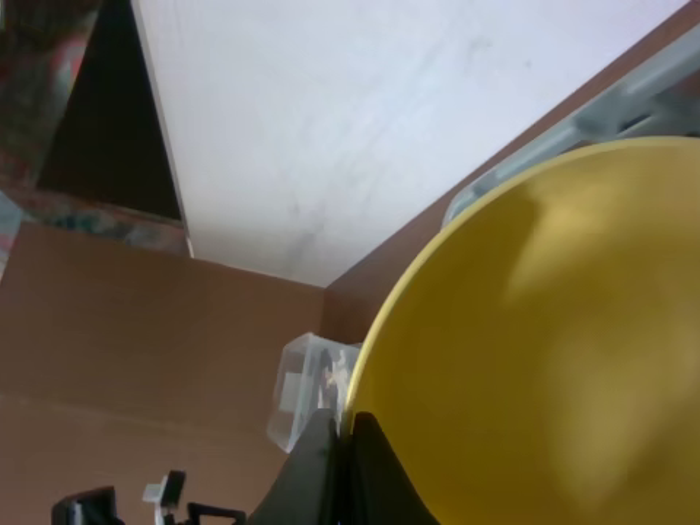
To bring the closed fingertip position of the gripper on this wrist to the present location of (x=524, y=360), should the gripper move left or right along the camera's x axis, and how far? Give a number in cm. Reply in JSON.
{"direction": "right", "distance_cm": 4.9}

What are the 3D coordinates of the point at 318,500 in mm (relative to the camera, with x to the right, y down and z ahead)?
(-4, 30, 60)

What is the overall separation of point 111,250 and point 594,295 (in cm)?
121.2

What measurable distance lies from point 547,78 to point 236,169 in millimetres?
436

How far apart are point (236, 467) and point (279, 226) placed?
0.612 meters

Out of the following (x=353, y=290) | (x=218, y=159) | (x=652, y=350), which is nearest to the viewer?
(x=652, y=350)

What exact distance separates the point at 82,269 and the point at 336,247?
2.176 feet

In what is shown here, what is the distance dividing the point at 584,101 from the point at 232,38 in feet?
1.044

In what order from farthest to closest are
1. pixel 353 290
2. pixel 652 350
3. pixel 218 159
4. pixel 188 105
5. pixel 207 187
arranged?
pixel 353 290, pixel 207 187, pixel 218 159, pixel 188 105, pixel 652 350

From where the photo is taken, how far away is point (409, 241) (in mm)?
713

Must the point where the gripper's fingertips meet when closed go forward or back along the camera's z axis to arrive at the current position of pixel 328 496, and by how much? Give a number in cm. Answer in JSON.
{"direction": "back", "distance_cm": 3.2}

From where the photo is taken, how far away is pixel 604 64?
39.6 centimetres

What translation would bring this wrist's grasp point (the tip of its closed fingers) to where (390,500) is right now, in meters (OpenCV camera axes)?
(0.007, -0.004, -0.035)

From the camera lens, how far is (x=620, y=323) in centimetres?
12.6

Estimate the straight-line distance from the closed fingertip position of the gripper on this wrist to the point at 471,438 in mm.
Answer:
52

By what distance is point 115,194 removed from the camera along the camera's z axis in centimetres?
109.4

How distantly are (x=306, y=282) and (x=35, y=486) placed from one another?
2.450 feet

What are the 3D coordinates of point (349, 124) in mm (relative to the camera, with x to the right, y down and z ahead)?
(-1, -157, 538)

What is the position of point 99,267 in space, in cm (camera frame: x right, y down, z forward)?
(-60.7, 1.2, 113.4)

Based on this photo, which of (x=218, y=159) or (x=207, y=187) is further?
(x=207, y=187)

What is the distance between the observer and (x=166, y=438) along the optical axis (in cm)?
108.2

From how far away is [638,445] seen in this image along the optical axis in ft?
0.412

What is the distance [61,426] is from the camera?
3.419 ft

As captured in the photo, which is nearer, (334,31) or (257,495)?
(334,31)

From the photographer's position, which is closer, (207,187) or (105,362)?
(207,187)

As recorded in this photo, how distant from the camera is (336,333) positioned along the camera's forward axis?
3.383ft

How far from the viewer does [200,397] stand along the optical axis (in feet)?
3.666
